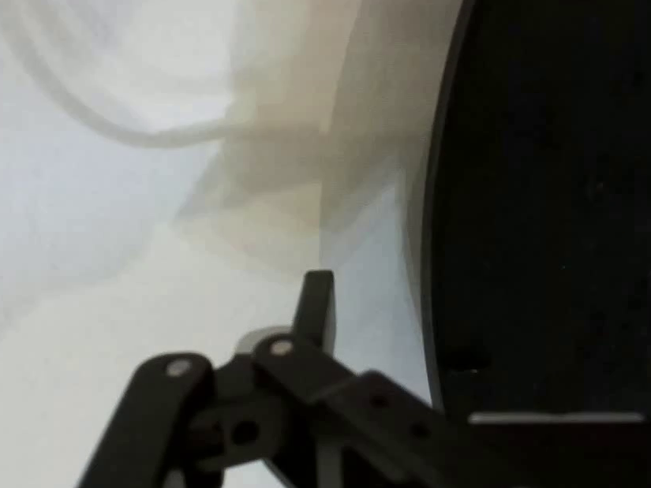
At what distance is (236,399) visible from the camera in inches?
4.45

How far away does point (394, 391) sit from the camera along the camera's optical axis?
9.4 centimetres

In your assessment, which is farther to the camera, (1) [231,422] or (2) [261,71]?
(2) [261,71]

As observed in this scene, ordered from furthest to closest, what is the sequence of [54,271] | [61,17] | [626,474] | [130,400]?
[54,271]
[61,17]
[130,400]
[626,474]

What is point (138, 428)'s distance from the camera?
0.310ft

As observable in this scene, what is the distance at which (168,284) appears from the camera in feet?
0.87

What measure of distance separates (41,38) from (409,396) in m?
0.19

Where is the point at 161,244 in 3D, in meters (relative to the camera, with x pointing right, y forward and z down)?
(-0.069, 0.256, 0.000)

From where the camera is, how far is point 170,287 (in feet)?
0.87

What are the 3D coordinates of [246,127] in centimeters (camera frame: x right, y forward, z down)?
(-3.3, 25.2, -5.0)

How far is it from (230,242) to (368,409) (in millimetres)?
189

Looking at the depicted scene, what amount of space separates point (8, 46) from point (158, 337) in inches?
5.12

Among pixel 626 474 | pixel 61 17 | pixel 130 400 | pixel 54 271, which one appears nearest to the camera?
pixel 626 474

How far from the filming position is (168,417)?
9.7 cm

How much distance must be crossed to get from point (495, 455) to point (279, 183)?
0.21 metres

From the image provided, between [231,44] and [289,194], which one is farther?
[289,194]

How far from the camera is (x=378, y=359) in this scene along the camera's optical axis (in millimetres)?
334

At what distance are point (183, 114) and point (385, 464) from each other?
0.625ft

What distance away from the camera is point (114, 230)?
0.803ft

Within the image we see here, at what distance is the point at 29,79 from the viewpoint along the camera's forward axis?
21.1 centimetres

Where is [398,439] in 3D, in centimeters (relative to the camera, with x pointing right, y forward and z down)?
(1.1, 8.3, 2.8)

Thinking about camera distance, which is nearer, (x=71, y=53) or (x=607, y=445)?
(x=607, y=445)
